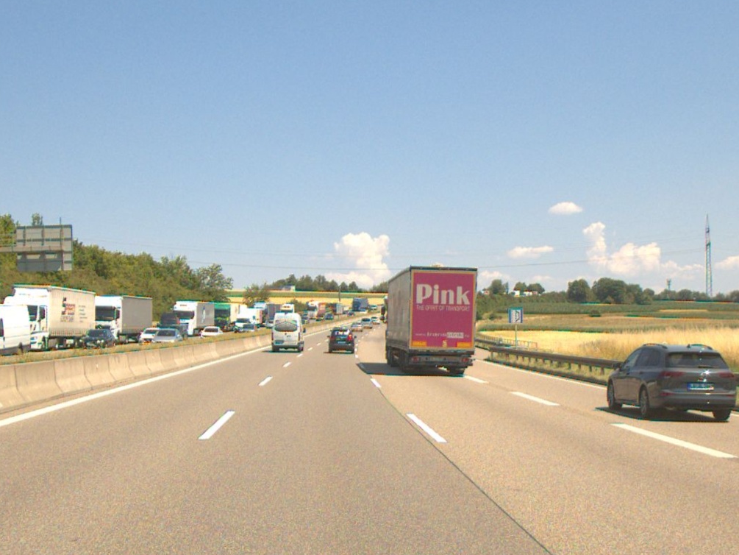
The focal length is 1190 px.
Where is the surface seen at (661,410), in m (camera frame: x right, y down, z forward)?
(5.72, 2.49, 23.40)

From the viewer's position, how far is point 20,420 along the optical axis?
20.2m

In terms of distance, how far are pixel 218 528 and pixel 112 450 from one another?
6334 mm

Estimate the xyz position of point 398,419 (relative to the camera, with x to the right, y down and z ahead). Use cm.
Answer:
(54, 249, 2174)

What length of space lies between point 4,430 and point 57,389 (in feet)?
29.3

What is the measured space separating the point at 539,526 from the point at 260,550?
2.60m

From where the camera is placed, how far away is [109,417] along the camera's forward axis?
21.2 meters

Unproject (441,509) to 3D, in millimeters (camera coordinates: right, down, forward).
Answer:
(648, 1997, 10674)

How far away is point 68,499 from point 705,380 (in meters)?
14.8

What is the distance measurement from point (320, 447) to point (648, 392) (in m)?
9.90

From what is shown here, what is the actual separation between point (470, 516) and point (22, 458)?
6.38 m

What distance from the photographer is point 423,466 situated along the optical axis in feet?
46.5

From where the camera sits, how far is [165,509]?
406 inches

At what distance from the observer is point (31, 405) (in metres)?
23.8

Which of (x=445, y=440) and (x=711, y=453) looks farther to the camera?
(x=445, y=440)

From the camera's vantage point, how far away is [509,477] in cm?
1317

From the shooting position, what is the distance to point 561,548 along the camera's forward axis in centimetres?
876

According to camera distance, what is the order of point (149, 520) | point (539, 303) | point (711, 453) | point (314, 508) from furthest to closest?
point (539, 303)
point (711, 453)
point (314, 508)
point (149, 520)

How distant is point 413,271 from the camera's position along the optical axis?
144 ft

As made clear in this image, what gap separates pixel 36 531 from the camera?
919 centimetres

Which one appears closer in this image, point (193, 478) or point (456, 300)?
point (193, 478)

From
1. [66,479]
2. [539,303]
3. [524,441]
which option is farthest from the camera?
[539,303]

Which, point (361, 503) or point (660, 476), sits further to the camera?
point (660, 476)
